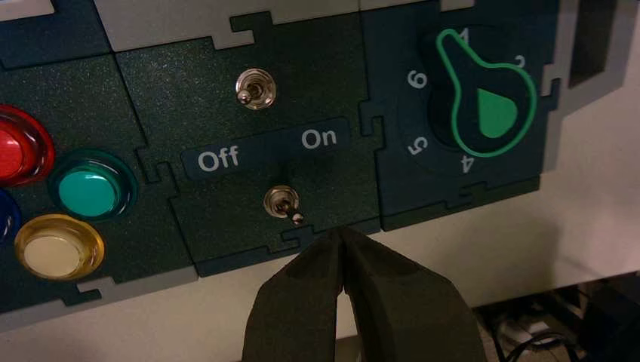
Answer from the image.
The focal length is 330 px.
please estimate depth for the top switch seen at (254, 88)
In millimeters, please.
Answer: 139 mm.
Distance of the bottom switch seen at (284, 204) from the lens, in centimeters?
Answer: 15.7 cm.
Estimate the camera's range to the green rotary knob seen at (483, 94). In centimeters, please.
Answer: 14.0 cm.
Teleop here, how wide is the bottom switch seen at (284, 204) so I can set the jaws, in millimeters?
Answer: 18 mm.
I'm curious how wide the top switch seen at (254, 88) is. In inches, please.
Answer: 0.7 in.
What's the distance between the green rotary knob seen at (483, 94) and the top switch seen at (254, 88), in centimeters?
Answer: 9.8 cm.
